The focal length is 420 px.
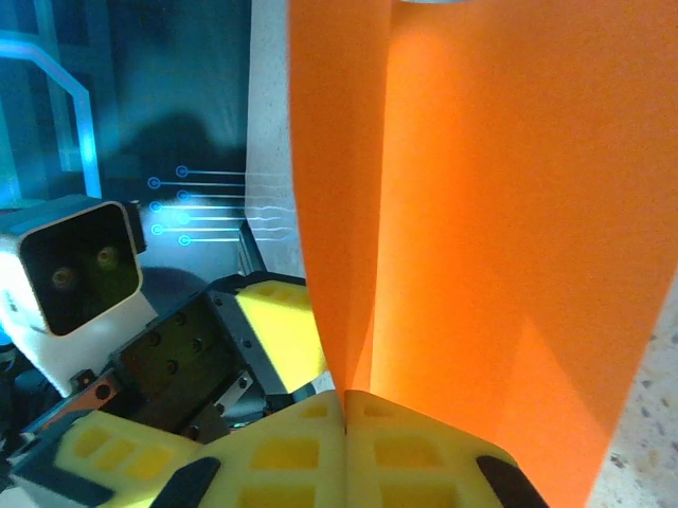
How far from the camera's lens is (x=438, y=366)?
0.473 feet

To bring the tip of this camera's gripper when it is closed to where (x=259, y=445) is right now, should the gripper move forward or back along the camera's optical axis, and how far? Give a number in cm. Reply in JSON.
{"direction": "back", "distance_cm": 2.4}

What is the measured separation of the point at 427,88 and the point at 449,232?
46 millimetres

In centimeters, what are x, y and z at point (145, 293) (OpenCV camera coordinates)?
(-31.6, 5.7, 66.9)

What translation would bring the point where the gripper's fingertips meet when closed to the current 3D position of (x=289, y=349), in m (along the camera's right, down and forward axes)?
(-0.025, 0.008, 0.100)

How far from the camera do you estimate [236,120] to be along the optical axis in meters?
0.602

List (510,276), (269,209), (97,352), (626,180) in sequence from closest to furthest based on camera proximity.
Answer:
1. (626,180)
2. (510,276)
3. (97,352)
4. (269,209)

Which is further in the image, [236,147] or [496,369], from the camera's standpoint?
[236,147]

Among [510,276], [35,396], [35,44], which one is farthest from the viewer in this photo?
[35,44]

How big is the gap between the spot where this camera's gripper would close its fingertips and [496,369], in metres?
0.050

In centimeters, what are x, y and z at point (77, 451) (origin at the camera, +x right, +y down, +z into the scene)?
(-7.7, 5.7, 12.0)

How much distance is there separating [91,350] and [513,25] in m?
0.186

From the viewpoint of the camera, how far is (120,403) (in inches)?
6.68

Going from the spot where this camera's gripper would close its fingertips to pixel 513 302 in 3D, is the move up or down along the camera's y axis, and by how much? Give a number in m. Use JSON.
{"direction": "up", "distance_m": 0.023}

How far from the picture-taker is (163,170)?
0.600 metres

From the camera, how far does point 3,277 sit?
0.141 meters

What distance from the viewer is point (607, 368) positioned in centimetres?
8.8

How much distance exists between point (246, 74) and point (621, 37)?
22.71 inches

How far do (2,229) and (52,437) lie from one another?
7.1 cm

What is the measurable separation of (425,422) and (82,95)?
2.044 feet

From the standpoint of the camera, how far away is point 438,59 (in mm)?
126

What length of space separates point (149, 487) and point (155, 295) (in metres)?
0.622

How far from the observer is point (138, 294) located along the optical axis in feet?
0.610

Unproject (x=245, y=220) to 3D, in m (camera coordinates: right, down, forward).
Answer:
(-0.149, -0.059, 0.648)

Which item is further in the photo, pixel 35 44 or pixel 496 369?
pixel 35 44

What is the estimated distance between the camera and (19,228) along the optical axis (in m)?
0.136
